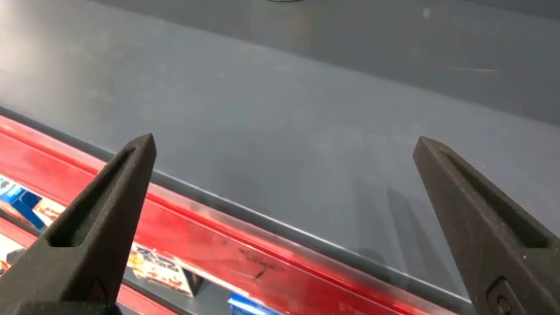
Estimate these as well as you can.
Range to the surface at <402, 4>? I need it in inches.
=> 12.9
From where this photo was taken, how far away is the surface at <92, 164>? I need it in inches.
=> 7.7
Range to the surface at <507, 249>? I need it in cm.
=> 7.9
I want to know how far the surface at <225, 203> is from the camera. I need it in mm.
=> 188
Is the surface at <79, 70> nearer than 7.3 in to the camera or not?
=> no
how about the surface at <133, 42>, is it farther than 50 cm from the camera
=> no
